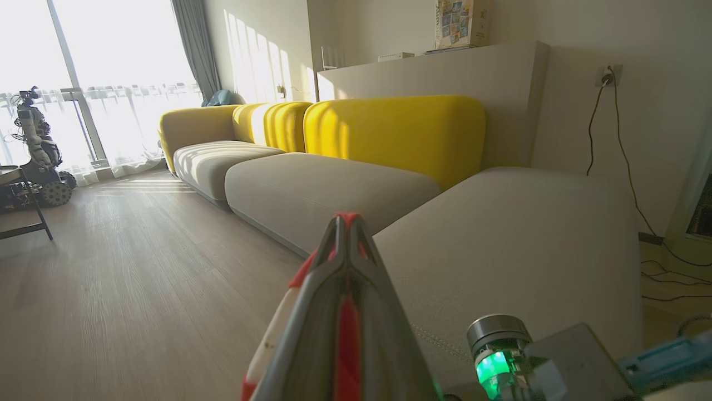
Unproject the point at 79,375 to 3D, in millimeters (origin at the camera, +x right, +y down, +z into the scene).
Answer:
(-827, 554, 763)

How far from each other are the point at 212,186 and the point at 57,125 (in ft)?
7.99

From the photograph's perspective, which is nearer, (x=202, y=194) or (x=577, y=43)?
(x=577, y=43)

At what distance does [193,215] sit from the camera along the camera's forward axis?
1.89 metres

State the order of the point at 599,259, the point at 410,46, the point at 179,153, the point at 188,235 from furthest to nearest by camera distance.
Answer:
the point at 179,153 > the point at 410,46 > the point at 188,235 > the point at 599,259

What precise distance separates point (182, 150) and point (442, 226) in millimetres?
2556

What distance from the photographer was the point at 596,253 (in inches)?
23.15

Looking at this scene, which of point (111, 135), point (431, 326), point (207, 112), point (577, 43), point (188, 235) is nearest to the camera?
point (431, 326)

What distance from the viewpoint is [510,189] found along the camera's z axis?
3.106 ft

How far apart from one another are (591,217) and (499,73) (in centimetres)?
83.7

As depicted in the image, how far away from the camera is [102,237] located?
1.65 metres

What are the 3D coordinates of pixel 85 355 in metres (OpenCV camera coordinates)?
(-0.875, 0.532, 0.835)

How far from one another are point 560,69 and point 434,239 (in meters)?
1.25

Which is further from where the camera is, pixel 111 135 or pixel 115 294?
pixel 111 135

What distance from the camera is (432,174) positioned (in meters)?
1.26

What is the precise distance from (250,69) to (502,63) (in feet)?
8.79

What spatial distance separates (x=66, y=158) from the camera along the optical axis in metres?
2.78

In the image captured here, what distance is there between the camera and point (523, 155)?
52.24 inches

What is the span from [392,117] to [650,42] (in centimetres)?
110.9

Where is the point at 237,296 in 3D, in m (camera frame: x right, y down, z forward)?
(-0.460, 0.412, 1.069)

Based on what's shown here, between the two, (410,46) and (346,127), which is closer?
(346,127)

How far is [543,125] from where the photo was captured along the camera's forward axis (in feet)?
4.57

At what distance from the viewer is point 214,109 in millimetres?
2745
